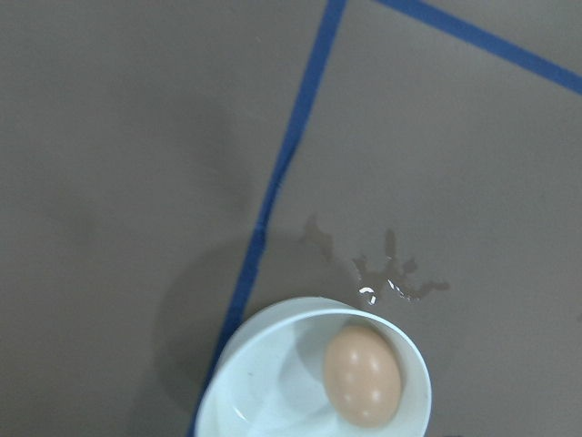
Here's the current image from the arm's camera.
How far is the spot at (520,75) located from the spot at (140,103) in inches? 8.4 in
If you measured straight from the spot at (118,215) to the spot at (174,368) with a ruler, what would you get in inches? 3.6 in
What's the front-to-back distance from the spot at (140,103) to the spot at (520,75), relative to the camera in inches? 1.7 in
